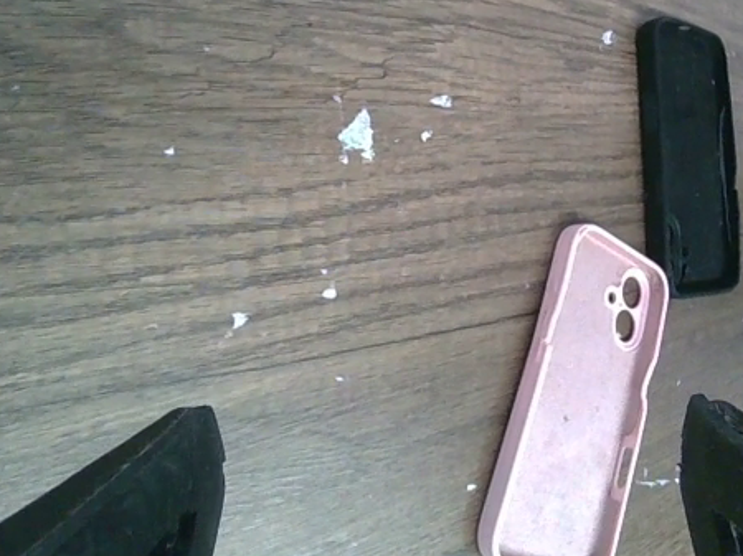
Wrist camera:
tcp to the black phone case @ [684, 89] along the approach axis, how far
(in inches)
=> approx. 11.2 in
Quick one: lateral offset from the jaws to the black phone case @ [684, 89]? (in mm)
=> right 132 mm
